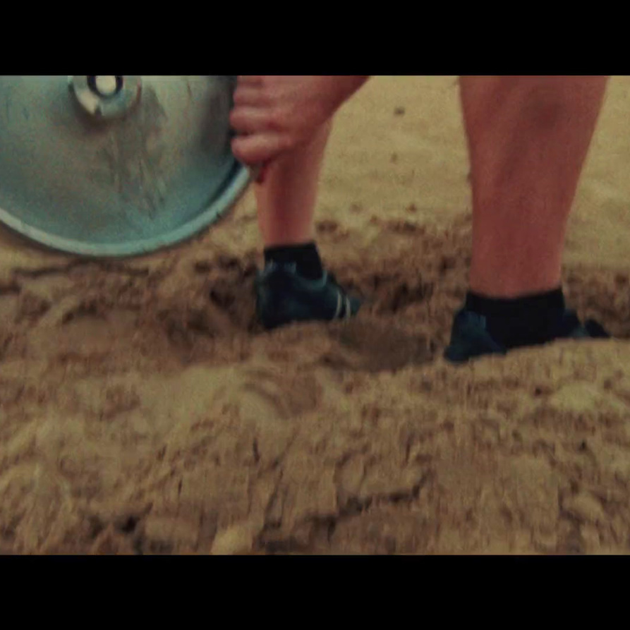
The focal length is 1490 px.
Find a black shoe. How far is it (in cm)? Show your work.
Position in the image: (485, 343)
Opposite edges: (449, 341), (603, 327)
Span in the image = sqrt((603 - 449)^2 + (341 - 327)^2) = 155 px
Real span: about 18.9 cm
Depth = focal length * real span / span in the image = 1490 * 18.9 / 155 = 181.7 cm
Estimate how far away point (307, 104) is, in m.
1.77
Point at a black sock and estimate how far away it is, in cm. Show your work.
Position in the image: (522, 316)
Opposite edges: (465, 307), (562, 317)
Span in the image = sqrt((562 - 465)^2 + (317 - 307)^2) = 98 px
Real span: about 12.0 cm
Depth = focal length * real span / span in the image = 1490 * 12.0 / 98 = 182.4 cm
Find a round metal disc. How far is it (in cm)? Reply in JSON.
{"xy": [80, 157], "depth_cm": 173.5}
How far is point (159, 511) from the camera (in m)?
1.50
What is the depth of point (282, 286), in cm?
201.0
